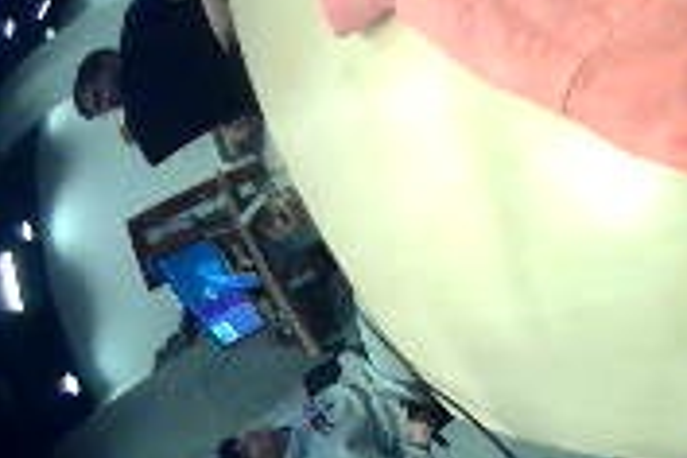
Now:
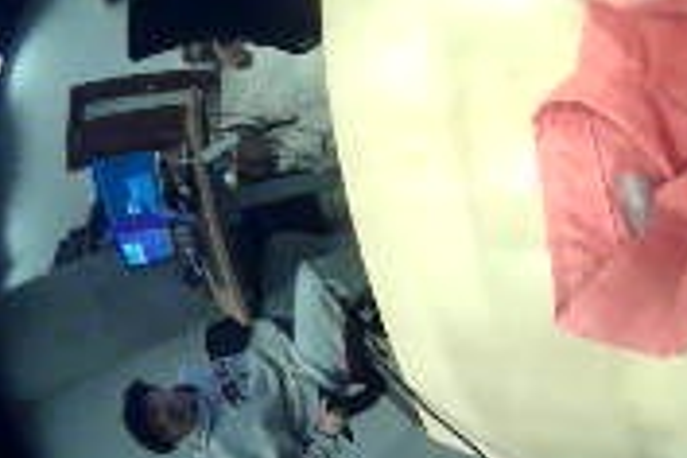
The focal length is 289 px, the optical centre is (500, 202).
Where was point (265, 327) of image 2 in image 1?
[347, 359]
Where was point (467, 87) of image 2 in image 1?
[291, 30]
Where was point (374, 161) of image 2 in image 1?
[287, 137]
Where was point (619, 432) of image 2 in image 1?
[583, 366]
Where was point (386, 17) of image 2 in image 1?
[258, 25]
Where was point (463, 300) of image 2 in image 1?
[366, 228]
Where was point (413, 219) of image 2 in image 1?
[314, 168]
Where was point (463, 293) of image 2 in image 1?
[362, 219]
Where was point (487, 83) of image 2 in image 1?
[295, 16]
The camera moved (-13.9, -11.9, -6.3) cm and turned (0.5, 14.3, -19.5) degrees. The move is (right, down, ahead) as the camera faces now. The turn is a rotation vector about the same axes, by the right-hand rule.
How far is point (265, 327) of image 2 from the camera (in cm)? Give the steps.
Same point in image 1: (347, 359)
Lens distortion: too large to triangulate
Depth ≈ 85.2 cm
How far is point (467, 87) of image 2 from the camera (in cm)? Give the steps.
Same point in image 1: (291, 30)
Lens distortion: too large to triangulate
Depth ≈ 21.5 cm
